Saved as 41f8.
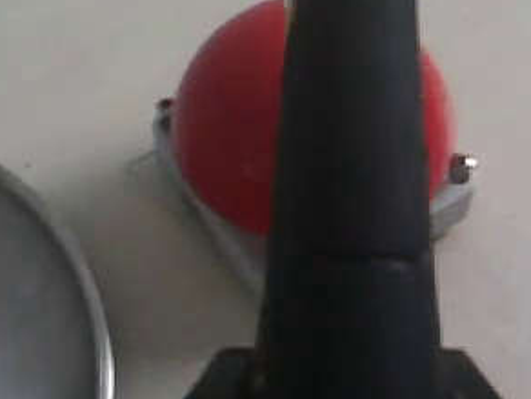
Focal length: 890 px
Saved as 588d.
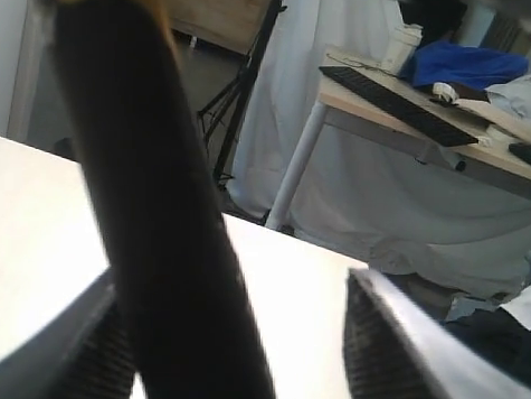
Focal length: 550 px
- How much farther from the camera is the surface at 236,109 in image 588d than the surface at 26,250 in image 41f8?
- 69.0 inches.
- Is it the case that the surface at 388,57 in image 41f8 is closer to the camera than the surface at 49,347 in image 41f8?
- Yes.
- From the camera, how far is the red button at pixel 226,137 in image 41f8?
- 10.2 inches.
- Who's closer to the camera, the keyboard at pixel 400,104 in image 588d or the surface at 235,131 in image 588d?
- The keyboard at pixel 400,104 in image 588d.
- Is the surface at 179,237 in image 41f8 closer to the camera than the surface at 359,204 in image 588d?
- Yes.
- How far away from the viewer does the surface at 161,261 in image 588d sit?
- 2.8 inches.
